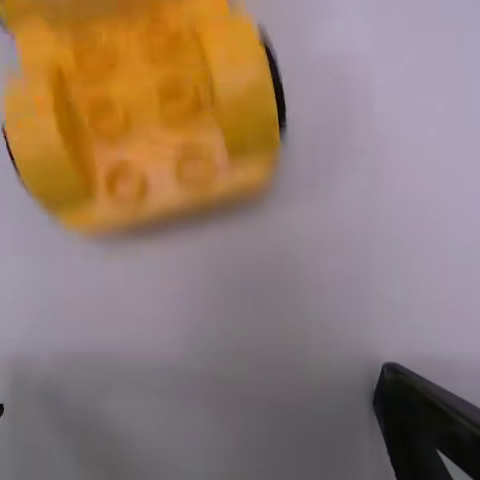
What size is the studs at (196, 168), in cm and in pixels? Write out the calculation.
Physical size ≈ 1.0 cm
Endpoints: (196, 144), (196, 190)
Apparent size = 190 − 144 = 46 px
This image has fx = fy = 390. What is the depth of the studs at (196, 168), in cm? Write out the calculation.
Depth = focal length × physical size ÷ apparent size = 390 × 1.0 ÷ 46 = 8.5 cm
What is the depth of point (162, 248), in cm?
10.8
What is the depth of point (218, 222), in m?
0.107
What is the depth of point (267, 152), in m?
0.086
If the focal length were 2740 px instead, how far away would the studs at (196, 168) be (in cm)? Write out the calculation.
Depth = focal length × physical size ÷ apparent size = 2740 × 1.0 ÷ 46 = 59.6 cm
